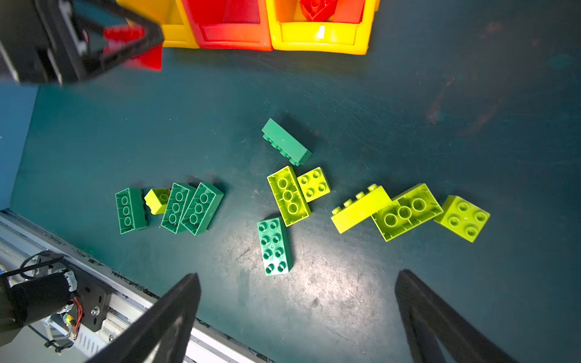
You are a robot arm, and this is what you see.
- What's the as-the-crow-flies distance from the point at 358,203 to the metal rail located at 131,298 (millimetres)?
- 387 millimetres
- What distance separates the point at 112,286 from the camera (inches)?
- 13.6 inches
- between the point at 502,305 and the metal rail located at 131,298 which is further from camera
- the metal rail located at 131,298
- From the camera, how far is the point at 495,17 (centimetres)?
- 23.1 centimetres
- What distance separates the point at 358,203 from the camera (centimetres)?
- 22.5 centimetres
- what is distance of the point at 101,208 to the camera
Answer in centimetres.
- 37.2 centimetres
